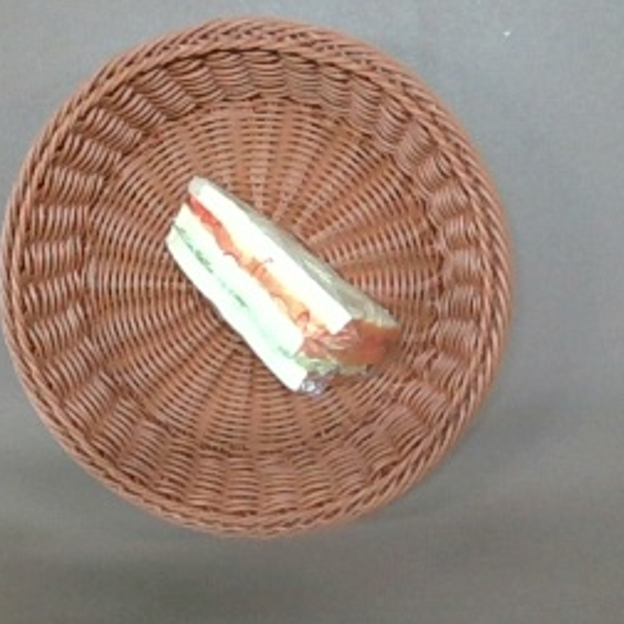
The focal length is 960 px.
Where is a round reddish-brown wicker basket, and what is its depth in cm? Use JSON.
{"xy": [290, 115], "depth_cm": 56.5}
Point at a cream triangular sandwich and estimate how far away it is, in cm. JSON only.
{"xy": [308, 325], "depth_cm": 48.4}
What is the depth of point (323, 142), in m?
0.57
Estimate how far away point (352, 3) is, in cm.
56.4
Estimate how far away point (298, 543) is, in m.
0.63
